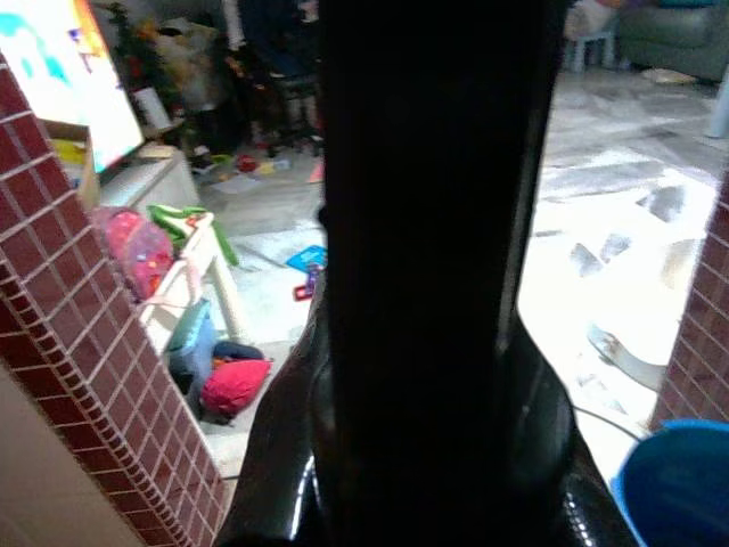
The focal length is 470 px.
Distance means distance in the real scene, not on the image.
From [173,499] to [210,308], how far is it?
600 millimetres

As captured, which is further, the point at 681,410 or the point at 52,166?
the point at 681,410

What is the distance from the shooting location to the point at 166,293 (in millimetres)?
897

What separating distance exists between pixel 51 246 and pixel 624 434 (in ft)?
3.326

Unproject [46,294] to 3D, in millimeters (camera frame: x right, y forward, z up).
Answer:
(-358, 517, -28)

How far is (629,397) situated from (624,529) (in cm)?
108.6

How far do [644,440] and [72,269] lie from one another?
30.89 inches

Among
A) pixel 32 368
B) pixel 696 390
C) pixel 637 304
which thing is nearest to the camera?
pixel 32 368

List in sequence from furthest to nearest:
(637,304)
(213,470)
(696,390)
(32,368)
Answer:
(637,304) > (213,470) > (696,390) > (32,368)

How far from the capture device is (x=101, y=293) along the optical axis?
2.023ft

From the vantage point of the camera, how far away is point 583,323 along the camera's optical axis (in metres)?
1.181

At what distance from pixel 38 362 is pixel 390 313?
60.5 centimetres

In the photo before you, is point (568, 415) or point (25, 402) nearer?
point (568, 415)

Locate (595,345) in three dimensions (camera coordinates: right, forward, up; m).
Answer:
(0.547, 1.110, -0.182)

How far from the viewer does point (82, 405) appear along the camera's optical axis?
562mm

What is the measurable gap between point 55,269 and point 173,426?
34.1 cm

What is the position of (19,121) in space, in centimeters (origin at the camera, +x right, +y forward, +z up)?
(-38.5, 51.6, 16.4)

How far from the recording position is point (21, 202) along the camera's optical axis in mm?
501

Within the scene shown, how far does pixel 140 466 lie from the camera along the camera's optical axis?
0.648 m

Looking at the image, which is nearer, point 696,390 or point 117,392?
point 117,392

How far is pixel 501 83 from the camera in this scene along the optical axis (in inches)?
1.89

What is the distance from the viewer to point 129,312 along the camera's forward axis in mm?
678

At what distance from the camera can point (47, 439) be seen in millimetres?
600
